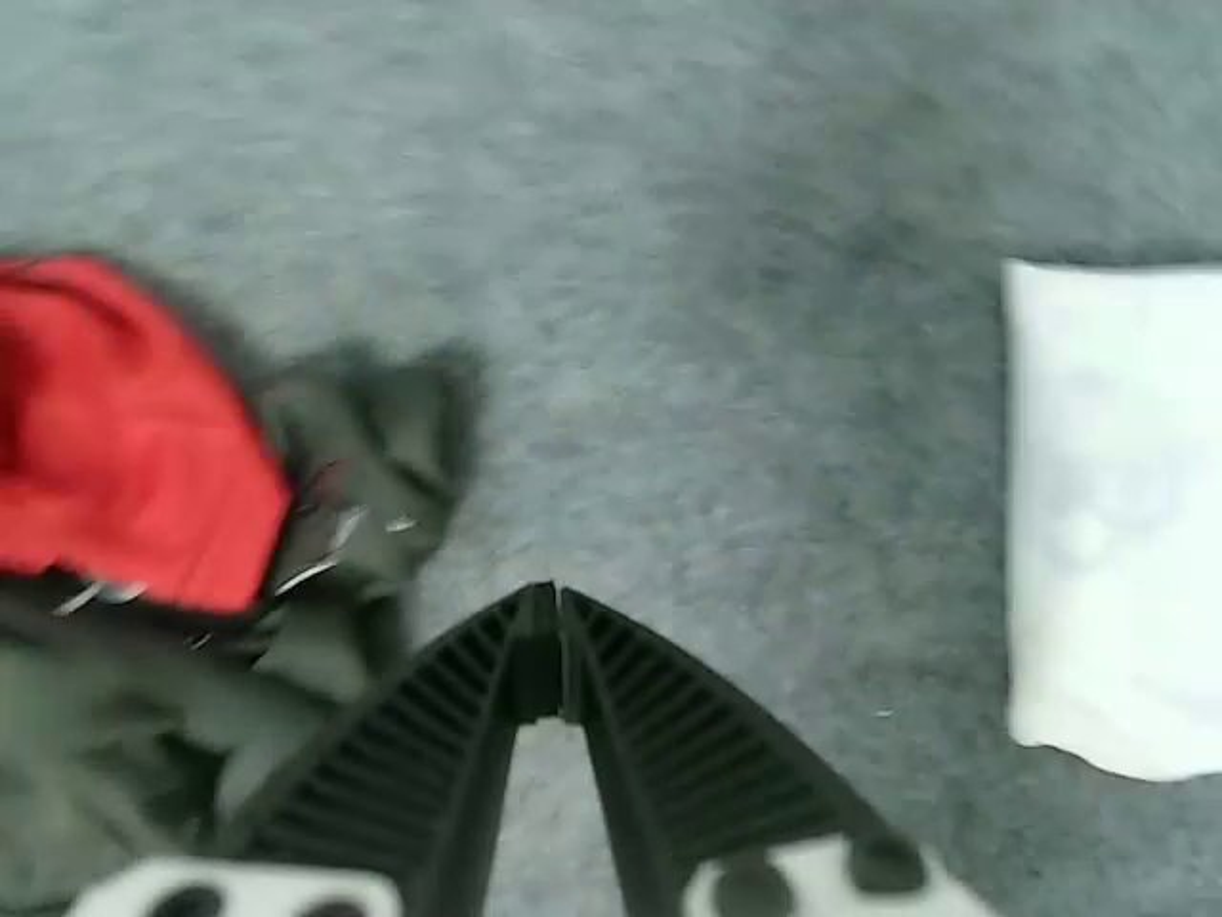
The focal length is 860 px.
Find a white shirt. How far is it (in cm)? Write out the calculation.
Pixel: (1117, 514)
Opposite edges: (1111, 270), (1111, 772)
Size in pixels = 772 - 270 = 502 px
Actual size ≈ 15.2 cm
Depth = focal length * actual size / size in pixels = 860 * 15.2 / 502 = 26.0 cm
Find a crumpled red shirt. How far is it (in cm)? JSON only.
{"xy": [125, 430], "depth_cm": 24.7}
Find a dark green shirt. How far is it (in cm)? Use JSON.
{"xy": [363, 459], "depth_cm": 24.3}
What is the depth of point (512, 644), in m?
0.116
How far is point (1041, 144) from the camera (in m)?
0.261
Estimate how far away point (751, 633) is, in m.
0.268
